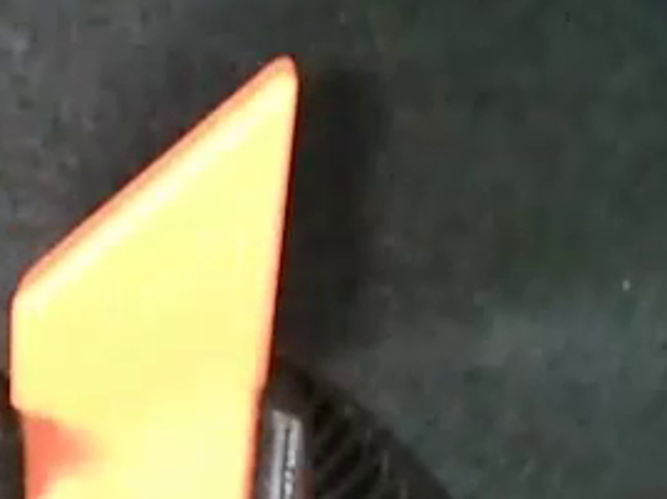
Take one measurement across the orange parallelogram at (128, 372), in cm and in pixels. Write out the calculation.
Physical size ≈ 2.8 cm
Edges: (12, 360), (263, 388)
Size in pixels = √((263 - 12)² + (388 - 360)²) = 253 px
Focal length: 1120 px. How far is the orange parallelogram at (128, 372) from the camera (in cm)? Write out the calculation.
Distance from the camera = focal length × physical size / size in pixels = 1120 × 2.8 / 253 = 12.4 cm
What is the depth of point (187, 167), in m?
0.11
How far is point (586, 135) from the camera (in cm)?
12.2
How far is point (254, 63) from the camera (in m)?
0.12
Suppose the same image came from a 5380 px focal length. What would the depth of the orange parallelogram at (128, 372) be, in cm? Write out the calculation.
Distance from the camera = focal length × physical size / size in pixels = 5380 × 2.8 / 253 = 59.5 cm
